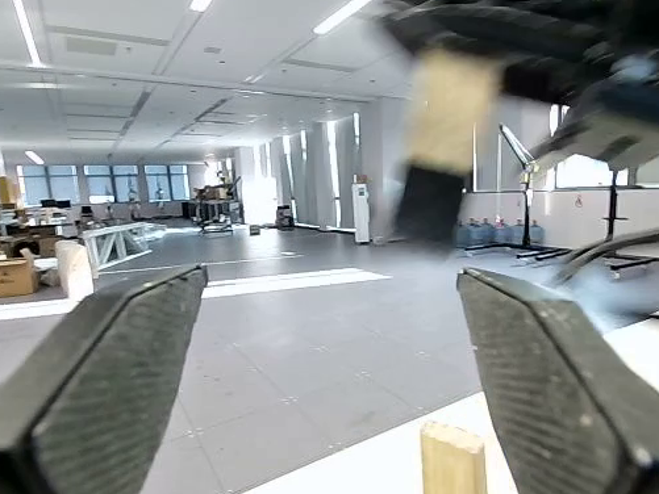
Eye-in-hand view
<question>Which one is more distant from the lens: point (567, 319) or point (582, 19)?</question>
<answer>point (582, 19)</answer>
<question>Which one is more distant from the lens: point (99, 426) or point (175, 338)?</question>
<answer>point (175, 338)</answer>
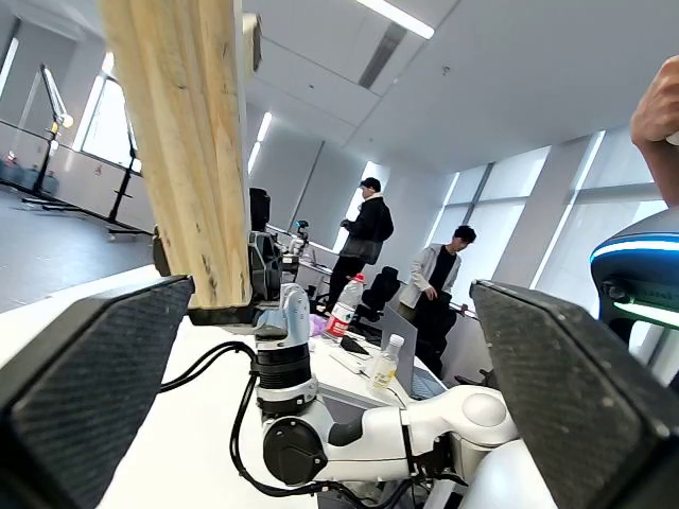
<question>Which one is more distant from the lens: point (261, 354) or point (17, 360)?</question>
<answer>point (261, 354)</answer>
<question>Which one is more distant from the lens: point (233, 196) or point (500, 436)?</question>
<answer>point (500, 436)</answer>
